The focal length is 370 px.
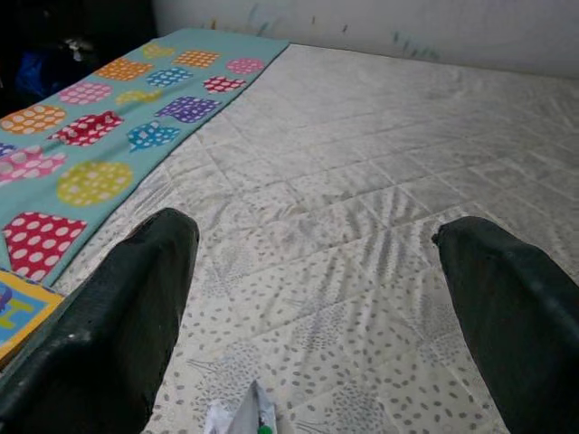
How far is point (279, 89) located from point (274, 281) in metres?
0.686

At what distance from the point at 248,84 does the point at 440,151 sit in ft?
1.861

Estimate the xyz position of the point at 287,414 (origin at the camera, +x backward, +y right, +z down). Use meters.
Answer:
(-0.392, -0.003, 0.213)

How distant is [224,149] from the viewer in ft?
2.620

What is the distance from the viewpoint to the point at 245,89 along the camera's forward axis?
103.8cm

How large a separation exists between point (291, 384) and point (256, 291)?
0.139 meters

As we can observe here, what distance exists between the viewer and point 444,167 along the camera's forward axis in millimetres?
761

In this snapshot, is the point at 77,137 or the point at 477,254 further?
the point at 77,137

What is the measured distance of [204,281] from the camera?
0.528 m

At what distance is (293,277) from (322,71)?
82.5 cm

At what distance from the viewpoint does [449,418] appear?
392 millimetres

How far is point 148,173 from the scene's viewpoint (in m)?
0.724

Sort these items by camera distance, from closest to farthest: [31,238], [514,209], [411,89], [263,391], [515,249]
[515,249] → [263,391] → [31,238] → [514,209] → [411,89]

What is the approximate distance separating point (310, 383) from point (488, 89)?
3.385 ft

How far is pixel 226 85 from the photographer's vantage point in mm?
1048

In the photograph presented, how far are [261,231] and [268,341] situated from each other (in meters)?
0.201

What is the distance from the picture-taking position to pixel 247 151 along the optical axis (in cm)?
79.4

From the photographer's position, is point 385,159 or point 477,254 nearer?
point 477,254

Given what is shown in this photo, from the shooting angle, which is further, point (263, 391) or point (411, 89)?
point (411, 89)

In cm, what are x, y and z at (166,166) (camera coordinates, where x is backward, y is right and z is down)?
(-74.6, -25.0, -9.7)

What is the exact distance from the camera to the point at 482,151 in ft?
2.680

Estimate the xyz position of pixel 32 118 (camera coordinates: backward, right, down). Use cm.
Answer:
(-87.5, -61.5, -22.9)

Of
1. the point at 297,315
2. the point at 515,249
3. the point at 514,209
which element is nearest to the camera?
the point at 515,249
